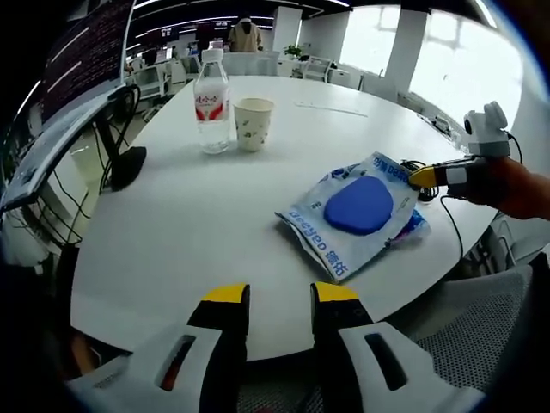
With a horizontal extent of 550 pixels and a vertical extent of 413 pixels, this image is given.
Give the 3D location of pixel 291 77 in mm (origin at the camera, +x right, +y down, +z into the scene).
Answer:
(207, -2347, 2730)

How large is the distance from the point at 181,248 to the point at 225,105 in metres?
0.205

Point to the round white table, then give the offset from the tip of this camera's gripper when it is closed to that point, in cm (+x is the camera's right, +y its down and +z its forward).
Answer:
[198, 224], offset (-9.3, -2.9, 7.0)

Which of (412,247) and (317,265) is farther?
(412,247)

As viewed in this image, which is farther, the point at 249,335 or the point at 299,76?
the point at 299,76

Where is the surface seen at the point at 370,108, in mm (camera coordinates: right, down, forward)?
(417, -444, 678)

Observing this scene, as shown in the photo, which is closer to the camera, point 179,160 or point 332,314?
point 332,314

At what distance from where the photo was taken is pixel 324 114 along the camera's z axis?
0.482 m

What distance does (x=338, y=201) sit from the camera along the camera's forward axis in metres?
0.224

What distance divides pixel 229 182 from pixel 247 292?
7.01 inches

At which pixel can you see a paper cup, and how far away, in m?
(253, 125), 0.256 m

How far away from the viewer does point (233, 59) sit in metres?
0.824

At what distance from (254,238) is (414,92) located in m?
3.146

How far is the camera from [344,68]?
288.4cm

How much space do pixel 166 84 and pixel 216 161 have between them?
9.416ft

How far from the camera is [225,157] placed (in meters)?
0.282

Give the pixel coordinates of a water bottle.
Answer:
(211,101)

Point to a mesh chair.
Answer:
(481, 344)

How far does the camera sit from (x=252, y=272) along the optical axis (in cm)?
16.8

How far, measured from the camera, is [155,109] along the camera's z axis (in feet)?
6.731

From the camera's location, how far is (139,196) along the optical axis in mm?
207
